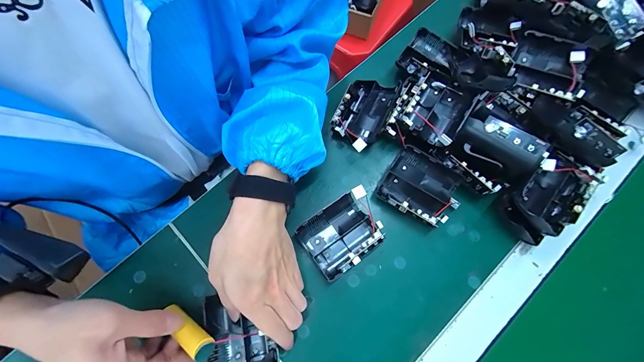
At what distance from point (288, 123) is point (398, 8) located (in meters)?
0.71

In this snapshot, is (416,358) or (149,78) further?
(416,358)

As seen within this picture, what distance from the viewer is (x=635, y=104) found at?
35.3cm

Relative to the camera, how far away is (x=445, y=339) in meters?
0.30

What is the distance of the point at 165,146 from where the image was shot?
0.28m

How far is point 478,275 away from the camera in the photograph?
31.9cm

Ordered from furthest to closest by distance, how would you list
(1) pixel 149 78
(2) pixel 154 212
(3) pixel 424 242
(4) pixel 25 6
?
(2) pixel 154 212
(3) pixel 424 242
(1) pixel 149 78
(4) pixel 25 6

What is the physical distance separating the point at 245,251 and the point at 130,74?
0.531ft

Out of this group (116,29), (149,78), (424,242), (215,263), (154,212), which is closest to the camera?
(116,29)

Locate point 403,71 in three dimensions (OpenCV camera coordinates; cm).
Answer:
(10.5, -14.1, 36.6)

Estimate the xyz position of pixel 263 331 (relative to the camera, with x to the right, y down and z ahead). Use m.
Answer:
(-0.056, 0.142, 0.269)

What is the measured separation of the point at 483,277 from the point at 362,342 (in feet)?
0.50

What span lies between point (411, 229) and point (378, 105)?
0.523 ft

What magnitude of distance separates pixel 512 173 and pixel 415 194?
9.8cm

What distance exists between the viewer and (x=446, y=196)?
1.072 feet

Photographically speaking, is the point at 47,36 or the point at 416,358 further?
the point at 416,358

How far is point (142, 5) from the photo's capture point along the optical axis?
0.17 m

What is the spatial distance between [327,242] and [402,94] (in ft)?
0.65

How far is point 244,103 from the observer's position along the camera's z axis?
0.895 ft

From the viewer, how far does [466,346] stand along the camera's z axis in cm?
29.8

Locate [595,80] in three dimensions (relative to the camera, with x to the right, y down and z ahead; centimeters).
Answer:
(33.9, -12.5, 35.2)

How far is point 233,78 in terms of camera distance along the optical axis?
29.9cm

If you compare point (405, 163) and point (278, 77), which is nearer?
point (278, 77)
